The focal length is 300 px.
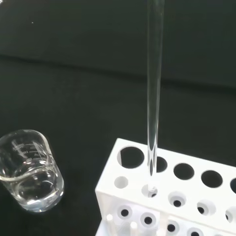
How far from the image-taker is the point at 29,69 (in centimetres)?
58.9

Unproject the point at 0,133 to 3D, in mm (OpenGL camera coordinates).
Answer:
(-192, -25, -490)

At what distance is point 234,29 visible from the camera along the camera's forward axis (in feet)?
2.040

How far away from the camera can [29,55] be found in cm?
61.7

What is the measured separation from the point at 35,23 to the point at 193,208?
0.564m

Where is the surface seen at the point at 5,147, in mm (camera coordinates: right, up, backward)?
(-135, -36, -362)

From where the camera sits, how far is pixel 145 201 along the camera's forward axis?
0.305 metres

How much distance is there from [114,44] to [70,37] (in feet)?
0.339

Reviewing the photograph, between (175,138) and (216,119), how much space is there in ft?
0.246

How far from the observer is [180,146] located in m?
0.449

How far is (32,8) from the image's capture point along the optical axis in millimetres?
737

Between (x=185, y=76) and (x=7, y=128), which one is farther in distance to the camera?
(x=185, y=76)

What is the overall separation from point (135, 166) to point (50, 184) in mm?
109

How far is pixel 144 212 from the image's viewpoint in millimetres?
382

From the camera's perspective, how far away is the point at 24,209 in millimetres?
401

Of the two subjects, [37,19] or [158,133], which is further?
[37,19]

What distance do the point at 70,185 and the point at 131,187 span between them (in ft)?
0.439

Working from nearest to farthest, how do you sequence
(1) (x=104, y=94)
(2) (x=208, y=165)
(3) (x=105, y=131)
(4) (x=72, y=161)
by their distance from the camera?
1. (2) (x=208, y=165)
2. (4) (x=72, y=161)
3. (3) (x=105, y=131)
4. (1) (x=104, y=94)

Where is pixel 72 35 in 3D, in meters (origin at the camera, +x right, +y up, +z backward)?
(-0.100, 0.179, -0.651)

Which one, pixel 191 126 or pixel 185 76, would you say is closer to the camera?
pixel 191 126

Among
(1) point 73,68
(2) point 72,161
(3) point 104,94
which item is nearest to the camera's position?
(2) point 72,161

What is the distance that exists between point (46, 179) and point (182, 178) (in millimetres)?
156

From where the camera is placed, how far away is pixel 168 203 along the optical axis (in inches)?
11.89
